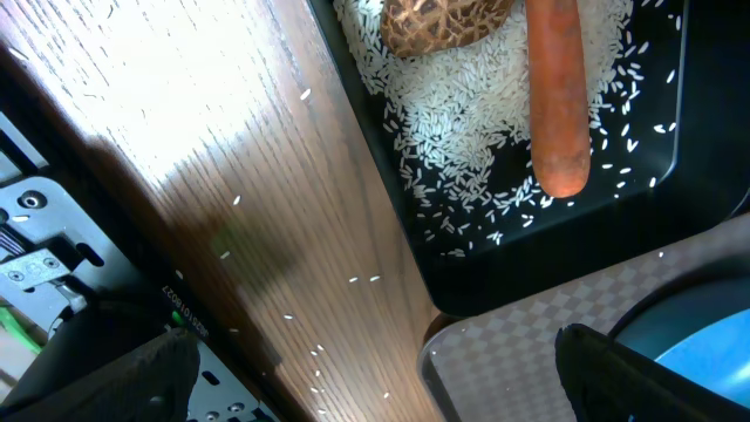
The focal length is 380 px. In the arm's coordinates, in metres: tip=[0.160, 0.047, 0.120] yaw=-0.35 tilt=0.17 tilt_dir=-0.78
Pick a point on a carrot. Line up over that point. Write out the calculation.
Carrot: pixel (560, 156)
Where the gripper would land: (339, 152)
Gap right in the image ≈ 0.110 m
Gap up in the image ≈ 0.006 m
Image right, in the arm's axes = (cos(yaw), sin(yaw)) = (cos(-0.35), sin(-0.35)) = (0.939, -0.343)
Image up, in the arm's axes = (-sin(yaw), cos(yaw)) = (0.343, 0.939)
Move = gap right × image right + gap up × image up = 0.110 × (0.939, -0.343) + 0.006 × (0.343, 0.939) = (0.105, -0.032) m
Goal = tip + move = (0.160, 0.047) + (0.105, -0.032) = (0.265, 0.015) m
Length of the move = √(0.105² + (-0.032)²) = 0.110 m
Lined up before moving (within 0.02 m)? 0.110 ≥ 0.02, so no
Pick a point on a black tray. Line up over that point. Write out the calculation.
Black tray: pixel (584, 236)
Where the gripper would land: (339, 152)
Gap right in the image ≈ 0.153 m
Gap up in the image ≈ -0.057 m
Image right, in the arm's axes = (cos(yaw), sin(yaw)) = (cos(-0.35), sin(-0.35)) = (0.939, -0.343)
Image up, in the arm's axes = (-sin(yaw), cos(yaw)) = (0.343, 0.939)
Move = gap right × image right + gap up × image up = 0.153 × (0.939, -0.343) + (-0.057) × (0.343, 0.939) = (0.124, -0.106) m
Goal = tip + move = (0.160, 0.047) + (0.124, -0.106) = (0.284, -0.059) m
Length of the move = √(0.124² + (-0.106)²) = 0.163 m
Lined up before moving (within 0.02 m)? 0.163 ≥ 0.02, so no
